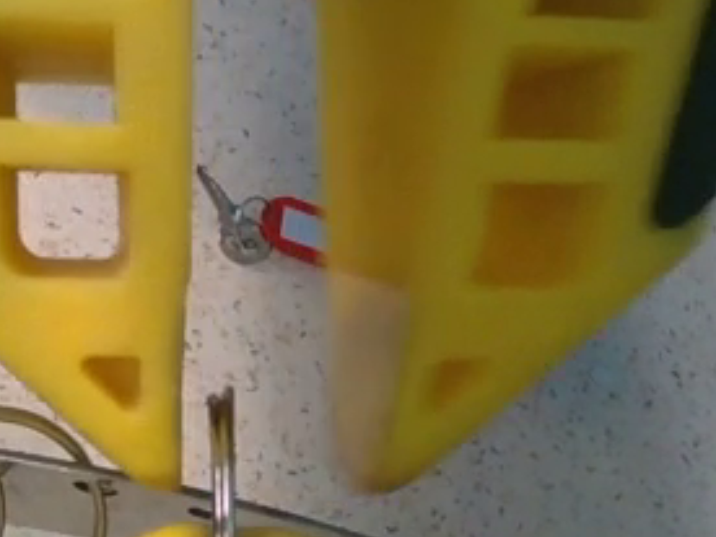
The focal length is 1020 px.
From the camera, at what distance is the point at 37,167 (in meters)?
0.07

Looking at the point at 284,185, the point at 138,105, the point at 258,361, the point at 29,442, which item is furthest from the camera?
the point at 284,185

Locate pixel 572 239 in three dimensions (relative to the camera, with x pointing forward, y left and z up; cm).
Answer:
(8.9, -1.8, 0.3)

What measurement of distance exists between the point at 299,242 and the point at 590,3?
0.27m

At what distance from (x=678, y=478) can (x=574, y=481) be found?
4.2cm

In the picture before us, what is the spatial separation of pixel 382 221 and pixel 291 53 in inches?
11.99

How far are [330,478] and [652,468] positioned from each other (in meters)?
0.12

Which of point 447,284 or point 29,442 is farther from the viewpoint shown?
point 29,442

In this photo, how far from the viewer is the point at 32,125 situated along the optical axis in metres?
0.07

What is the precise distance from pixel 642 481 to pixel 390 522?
0.10 metres

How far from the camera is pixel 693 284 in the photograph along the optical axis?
16.31 inches

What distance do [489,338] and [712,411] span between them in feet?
1.07

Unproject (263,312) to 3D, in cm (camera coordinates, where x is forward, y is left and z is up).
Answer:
(33.5, 3.2, -1.4)

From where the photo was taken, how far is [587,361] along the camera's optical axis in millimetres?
378

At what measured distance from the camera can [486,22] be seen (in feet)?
0.25

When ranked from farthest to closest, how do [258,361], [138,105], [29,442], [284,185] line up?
[284,185], [258,361], [29,442], [138,105]

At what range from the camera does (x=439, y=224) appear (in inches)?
3.27

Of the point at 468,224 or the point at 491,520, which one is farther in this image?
the point at 491,520

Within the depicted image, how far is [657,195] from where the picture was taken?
0.09 metres

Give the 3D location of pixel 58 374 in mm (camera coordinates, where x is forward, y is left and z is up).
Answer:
(82, 25, -9)

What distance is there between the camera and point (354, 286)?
10.3 centimetres

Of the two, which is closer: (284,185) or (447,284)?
(447,284)

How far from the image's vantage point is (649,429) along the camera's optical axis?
0.38 meters
